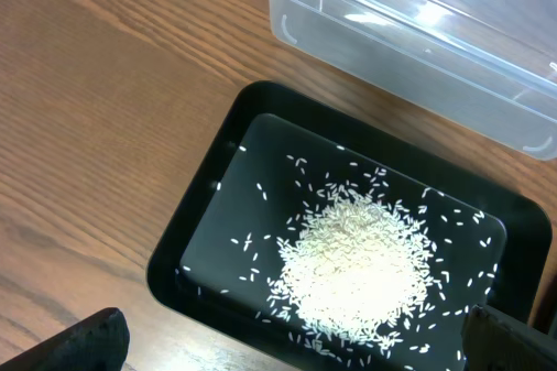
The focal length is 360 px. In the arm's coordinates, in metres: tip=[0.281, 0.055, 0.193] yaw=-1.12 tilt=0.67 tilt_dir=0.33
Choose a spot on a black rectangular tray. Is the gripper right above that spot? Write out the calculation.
Black rectangular tray: pixel (277, 122)
Where the gripper would land: (271, 291)
Offset right in the picture ≈ 0.001 m
Offset up in the picture ≈ 0.145 m
Picture right, in the arm's axes = (cos(yaw), sin(yaw)) = (cos(-1.12), sin(-1.12)) = (0.436, -0.900)
Picture up, in the arm's axes = (-sin(yaw), cos(yaw)) = (0.900, 0.436)
Move = offset right × picture right + offset up × picture up = 0.001 × (0.436, -0.900) + 0.145 × (0.900, 0.436) = (0.131, 0.062) m
New position = tip + move = (0.281, 0.055) + (0.131, 0.062) = (0.412, 0.117) m
Length of the move = √(0.131² + 0.062²) = 0.145 m
Lined up (within 0.02 m)? 0.145 ≥ 0.02, so no
